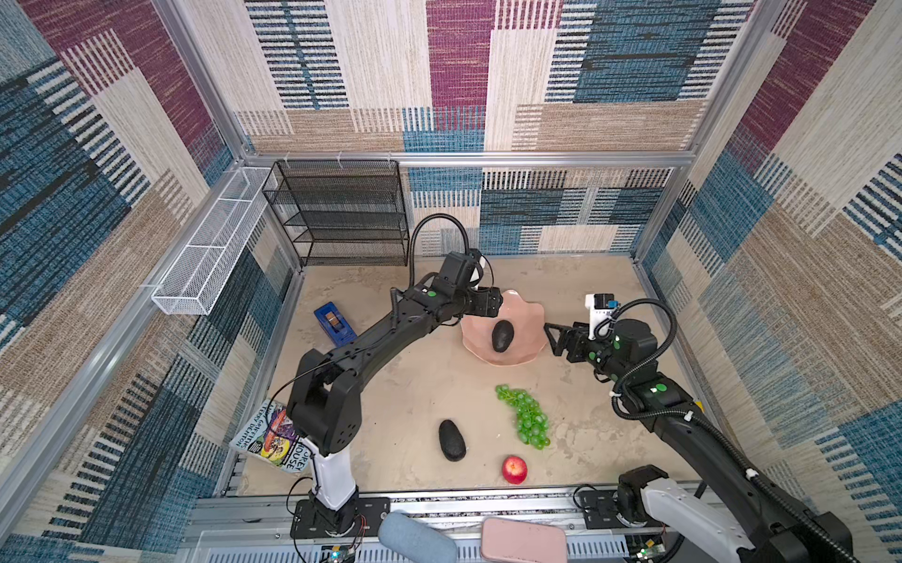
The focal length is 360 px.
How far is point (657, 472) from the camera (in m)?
0.669
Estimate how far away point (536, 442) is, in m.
0.801
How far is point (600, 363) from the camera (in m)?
0.671
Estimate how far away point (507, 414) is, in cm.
88.9
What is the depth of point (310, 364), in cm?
48.5
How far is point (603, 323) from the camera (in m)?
0.684
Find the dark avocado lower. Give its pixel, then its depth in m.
(452, 444), 0.797 m
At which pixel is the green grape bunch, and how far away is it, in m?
(533, 426), 0.829 m
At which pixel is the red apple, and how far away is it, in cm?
(514, 468), 76.4 cm
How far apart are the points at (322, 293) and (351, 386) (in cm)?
75.2
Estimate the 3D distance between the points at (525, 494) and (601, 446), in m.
0.215
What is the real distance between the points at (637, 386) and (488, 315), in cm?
31.4
